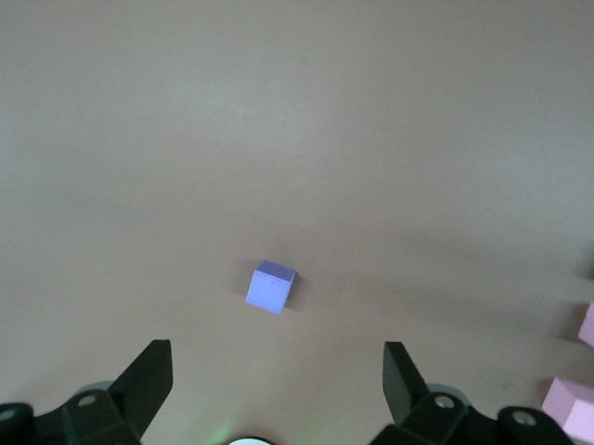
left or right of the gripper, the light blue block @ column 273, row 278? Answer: Left.
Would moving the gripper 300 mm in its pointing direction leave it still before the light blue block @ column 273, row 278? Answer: Yes.
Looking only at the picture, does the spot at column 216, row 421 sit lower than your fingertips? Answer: Yes.
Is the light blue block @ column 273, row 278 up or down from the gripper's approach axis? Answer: Down.
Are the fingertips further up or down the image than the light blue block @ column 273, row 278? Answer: Down.
